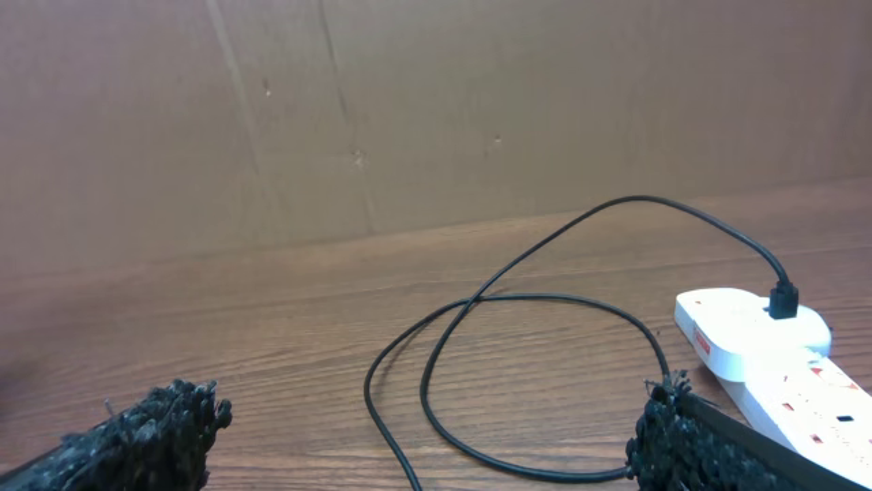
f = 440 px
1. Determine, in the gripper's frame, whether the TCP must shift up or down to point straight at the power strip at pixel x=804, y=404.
down
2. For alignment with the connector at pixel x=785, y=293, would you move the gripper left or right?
right
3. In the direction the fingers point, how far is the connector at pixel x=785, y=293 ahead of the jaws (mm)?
about 161 mm
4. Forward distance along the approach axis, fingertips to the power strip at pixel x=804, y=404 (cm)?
about 12.4 cm
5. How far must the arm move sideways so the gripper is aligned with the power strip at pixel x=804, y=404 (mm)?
right: 217 mm
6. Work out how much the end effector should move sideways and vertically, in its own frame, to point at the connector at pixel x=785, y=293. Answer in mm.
right: 215 mm and down: 68 mm
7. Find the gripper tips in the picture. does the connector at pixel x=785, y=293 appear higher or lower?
higher
